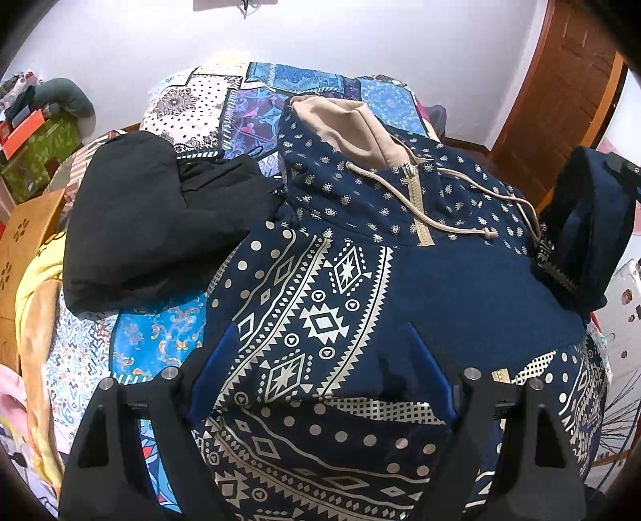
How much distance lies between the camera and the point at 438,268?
0.670 ft

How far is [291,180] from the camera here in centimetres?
25.1

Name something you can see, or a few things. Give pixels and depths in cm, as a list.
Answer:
- black garment [152,225]: 17.1 cm
- patchwork quilt [160,333]: 21.0 cm
- navy patterned hoodie [361,289]: 20.8 cm

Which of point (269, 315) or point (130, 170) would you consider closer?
point (269, 315)

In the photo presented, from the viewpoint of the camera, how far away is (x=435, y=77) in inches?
46.06

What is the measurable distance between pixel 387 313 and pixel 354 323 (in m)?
0.028

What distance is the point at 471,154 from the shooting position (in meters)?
1.680

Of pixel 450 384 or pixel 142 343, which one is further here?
pixel 142 343

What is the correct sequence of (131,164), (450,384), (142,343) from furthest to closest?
(131,164) → (142,343) → (450,384)

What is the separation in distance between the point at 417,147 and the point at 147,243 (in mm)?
339

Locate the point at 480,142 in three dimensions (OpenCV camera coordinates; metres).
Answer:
(1.429, -1.043, 1.701)

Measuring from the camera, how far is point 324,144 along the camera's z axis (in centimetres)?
27.3

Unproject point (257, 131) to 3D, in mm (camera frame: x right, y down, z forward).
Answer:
(-104, -205, 350)

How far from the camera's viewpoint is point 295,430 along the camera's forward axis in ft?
0.440

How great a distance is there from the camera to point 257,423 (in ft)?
0.470

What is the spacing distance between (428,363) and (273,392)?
0.111 m

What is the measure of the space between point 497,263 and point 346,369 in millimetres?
175

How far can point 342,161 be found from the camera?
0.268m
